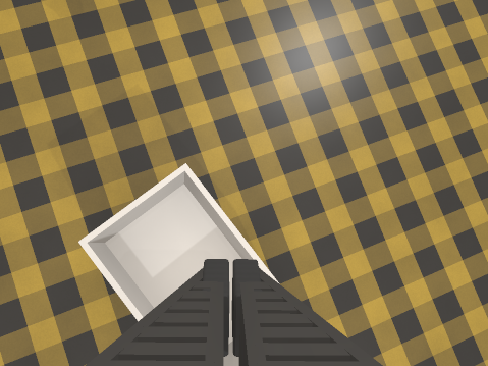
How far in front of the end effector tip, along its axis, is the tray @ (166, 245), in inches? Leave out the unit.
4.2
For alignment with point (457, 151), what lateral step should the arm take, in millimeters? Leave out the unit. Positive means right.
+156
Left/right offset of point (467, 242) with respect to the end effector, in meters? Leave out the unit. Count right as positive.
+0.156
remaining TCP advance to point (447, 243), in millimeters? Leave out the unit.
127
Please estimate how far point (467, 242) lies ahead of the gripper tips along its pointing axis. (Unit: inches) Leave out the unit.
5.1
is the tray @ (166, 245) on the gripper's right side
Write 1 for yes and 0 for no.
0
